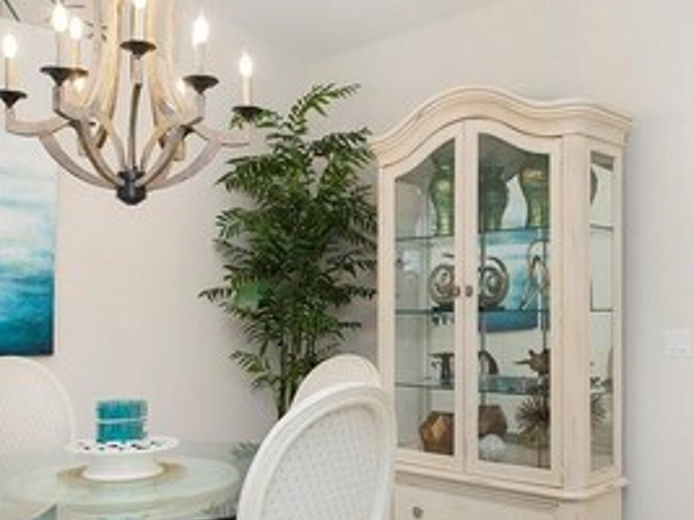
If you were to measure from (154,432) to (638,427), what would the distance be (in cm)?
224

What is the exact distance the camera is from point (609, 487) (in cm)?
298

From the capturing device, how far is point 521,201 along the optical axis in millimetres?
3137

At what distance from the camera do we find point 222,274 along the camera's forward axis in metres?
4.14

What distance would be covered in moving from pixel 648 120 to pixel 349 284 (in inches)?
68.4

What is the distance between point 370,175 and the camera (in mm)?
4250

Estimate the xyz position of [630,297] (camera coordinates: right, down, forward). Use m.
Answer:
(1.17, 0.16, 3.18)

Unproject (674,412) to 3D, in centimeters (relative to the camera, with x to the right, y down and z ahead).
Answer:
(130, 60, 301)

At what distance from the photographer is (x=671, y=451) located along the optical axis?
9.87 feet

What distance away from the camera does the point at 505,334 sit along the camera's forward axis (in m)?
3.16

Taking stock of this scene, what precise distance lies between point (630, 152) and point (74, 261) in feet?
8.04

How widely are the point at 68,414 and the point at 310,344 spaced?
4.69ft

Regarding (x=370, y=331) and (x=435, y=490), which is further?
(x=370, y=331)

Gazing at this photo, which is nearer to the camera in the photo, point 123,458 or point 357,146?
point 123,458

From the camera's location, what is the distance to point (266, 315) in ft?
13.0

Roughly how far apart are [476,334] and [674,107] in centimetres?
119

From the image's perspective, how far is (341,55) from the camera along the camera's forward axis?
14.8 ft

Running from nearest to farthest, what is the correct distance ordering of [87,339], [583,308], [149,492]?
[149,492]
[583,308]
[87,339]

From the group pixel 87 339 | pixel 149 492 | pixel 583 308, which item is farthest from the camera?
pixel 87 339

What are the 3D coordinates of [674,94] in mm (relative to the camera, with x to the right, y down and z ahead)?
(1303, -650, 3117)

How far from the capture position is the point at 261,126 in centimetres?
405

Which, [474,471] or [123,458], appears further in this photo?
[474,471]

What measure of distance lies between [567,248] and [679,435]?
873mm
